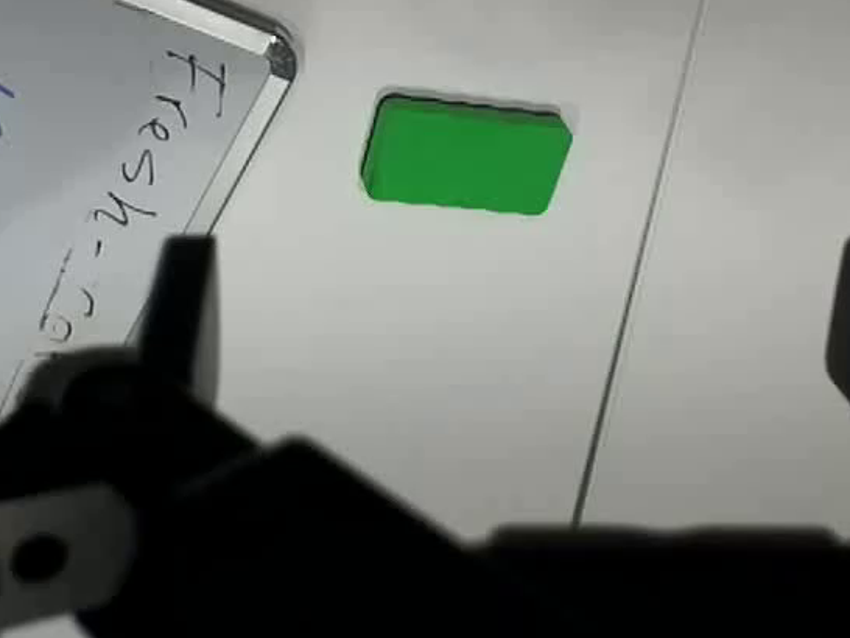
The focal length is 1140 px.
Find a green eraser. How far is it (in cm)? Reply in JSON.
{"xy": [467, 157], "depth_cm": 60.2}
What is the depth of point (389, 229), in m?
0.637
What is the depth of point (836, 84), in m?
0.633
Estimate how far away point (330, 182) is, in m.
0.615
